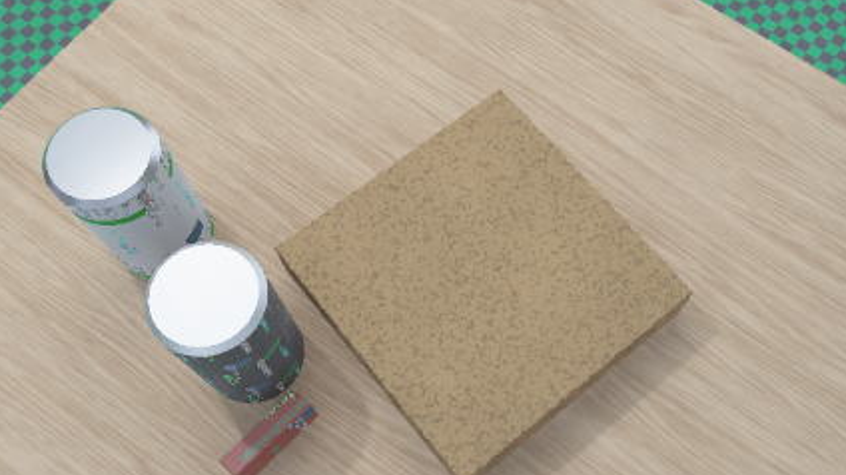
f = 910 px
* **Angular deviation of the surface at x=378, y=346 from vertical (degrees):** 90 deg
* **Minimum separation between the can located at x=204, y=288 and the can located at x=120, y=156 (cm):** 4.2 cm
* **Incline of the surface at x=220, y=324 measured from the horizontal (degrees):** 0 deg
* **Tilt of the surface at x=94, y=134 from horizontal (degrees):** 0 deg
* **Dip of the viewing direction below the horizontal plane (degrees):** 67 deg
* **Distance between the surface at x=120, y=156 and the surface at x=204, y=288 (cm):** 9.6 cm
